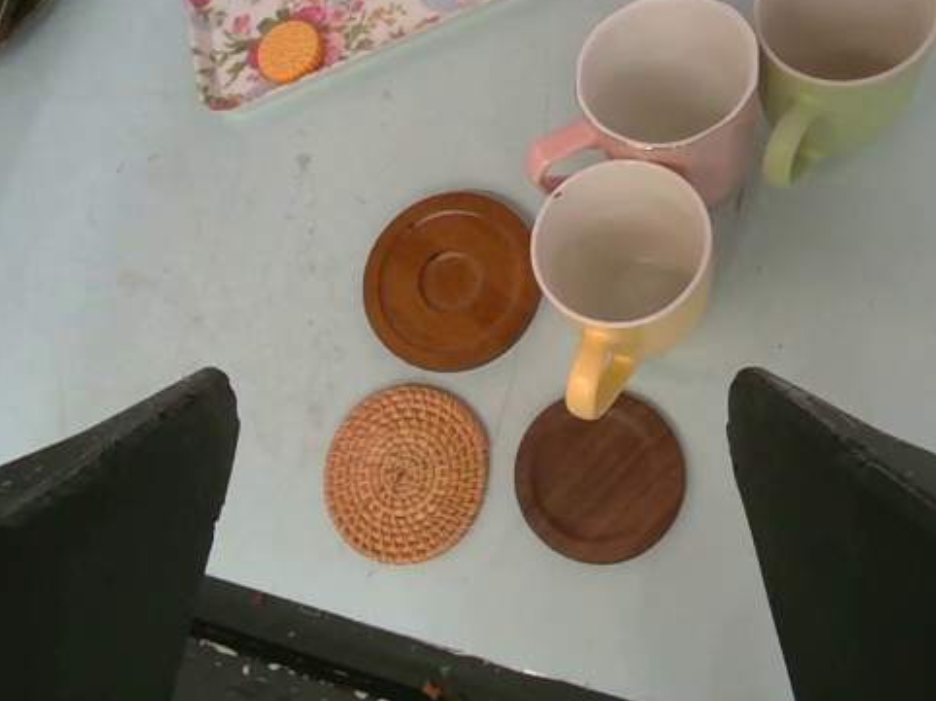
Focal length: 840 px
(1) For a robot that picked up the woven coaster located at x=408, y=465, which way would it carry it to reach the smooth brown coaster located at x=597, y=467, left or right in the frame?
1) right 2) left
Solution: 1)
(2) Pretend the robot grabs the woven coaster located at x=408, y=465 and brings it to the yellow mug located at x=620, y=233. Does the gripper carry it left or right in the frame?
1) left 2) right
Solution: 2)
(3) Looking at this image, is the gripper to the left of the pink mug located at x=670, y=53?
1) No 2) Yes
Solution: 2)
